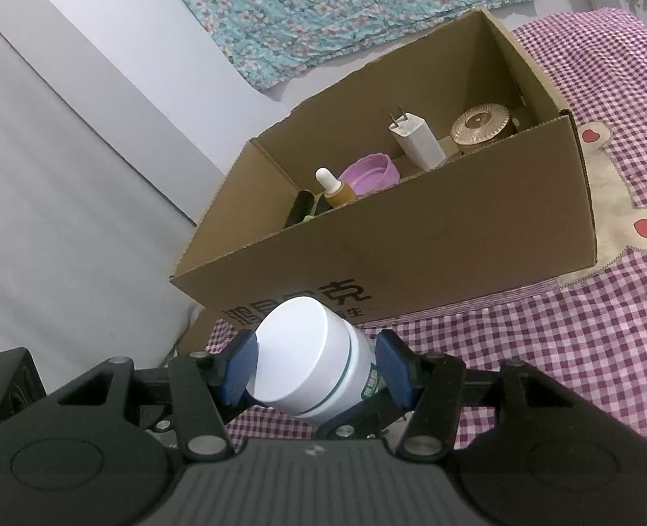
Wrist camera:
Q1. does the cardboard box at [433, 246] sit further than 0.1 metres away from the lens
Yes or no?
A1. yes

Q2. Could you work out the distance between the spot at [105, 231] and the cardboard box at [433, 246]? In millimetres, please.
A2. around 1287 millimetres

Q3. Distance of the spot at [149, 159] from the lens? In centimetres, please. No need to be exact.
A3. around 125 centimetres

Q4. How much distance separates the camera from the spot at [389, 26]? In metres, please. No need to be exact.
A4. around 1.29 metres

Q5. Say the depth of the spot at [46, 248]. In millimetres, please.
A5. around 978 millimetres

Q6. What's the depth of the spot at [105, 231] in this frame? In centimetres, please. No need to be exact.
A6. around 117 centimetres

